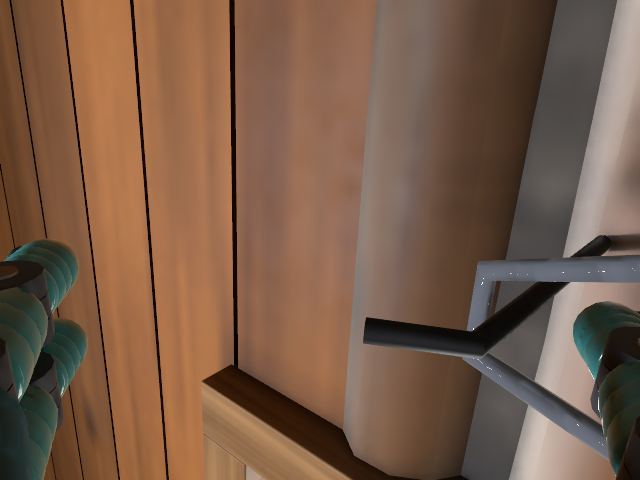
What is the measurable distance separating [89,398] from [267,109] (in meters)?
0.592

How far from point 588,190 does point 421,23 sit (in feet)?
0.401

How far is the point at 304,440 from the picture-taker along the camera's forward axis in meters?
0.366

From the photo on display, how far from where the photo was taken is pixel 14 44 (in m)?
0.595

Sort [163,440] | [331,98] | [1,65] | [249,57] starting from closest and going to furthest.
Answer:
1. [331,98]
2. [249,57]
3. [163,440]
4. [1,65]

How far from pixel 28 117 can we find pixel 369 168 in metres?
0.545

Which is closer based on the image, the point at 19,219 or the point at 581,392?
the point at 581,392

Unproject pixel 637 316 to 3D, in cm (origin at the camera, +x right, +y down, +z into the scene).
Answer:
(8.0, 1.9, 11.7)

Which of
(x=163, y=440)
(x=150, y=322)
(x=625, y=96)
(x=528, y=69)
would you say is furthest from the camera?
(x=163, y=440)

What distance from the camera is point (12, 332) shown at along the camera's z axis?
81 mm

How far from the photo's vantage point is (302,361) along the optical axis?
15.40 inches

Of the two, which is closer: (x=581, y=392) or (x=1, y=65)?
(x=581, y=392)

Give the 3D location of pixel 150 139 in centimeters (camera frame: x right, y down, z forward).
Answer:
(-16.5, -9.8, 45.5)

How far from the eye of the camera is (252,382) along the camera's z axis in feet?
1.416

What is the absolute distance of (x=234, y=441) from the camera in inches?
16.42

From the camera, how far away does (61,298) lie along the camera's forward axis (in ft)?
0.366

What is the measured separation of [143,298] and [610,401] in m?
0.517

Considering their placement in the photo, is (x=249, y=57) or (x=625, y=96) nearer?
(x=625, y=96)

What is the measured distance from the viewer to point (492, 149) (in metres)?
0.258

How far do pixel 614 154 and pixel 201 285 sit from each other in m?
0.359

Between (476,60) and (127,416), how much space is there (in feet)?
2.059

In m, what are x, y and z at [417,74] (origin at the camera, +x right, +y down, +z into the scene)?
(0.053, -0.090, 0.253)

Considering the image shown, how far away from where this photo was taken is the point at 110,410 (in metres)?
0.678
